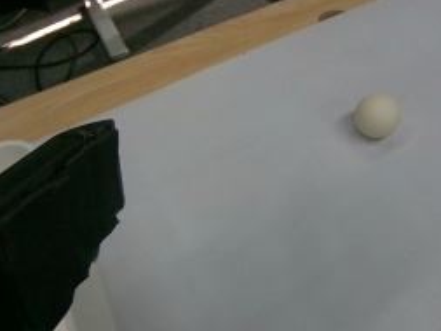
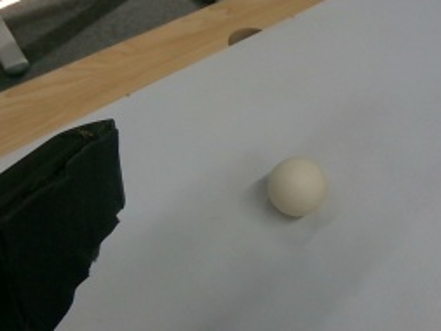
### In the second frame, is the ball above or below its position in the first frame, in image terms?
below

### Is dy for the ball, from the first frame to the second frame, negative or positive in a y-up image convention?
negative

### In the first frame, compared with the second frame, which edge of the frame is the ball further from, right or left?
left

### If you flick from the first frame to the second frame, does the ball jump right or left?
left

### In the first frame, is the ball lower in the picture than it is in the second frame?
no

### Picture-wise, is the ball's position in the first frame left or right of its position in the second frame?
right

